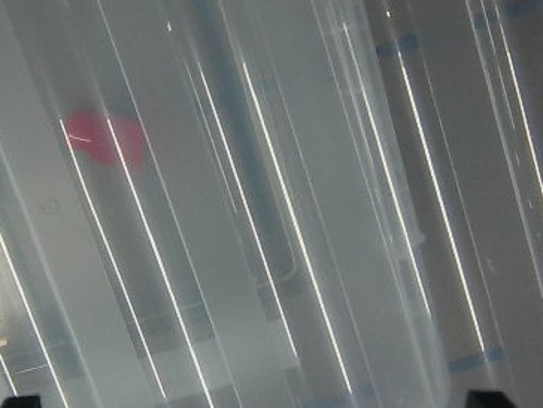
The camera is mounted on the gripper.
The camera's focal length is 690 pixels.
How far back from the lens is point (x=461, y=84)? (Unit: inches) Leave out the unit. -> 11.9
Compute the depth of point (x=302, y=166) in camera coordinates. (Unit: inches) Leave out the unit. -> 11.9
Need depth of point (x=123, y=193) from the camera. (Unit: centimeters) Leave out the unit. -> 29.6
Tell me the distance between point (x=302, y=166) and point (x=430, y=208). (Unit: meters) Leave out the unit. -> 0.060
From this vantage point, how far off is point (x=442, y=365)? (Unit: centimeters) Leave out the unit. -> 33.2
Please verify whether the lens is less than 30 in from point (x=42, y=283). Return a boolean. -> true
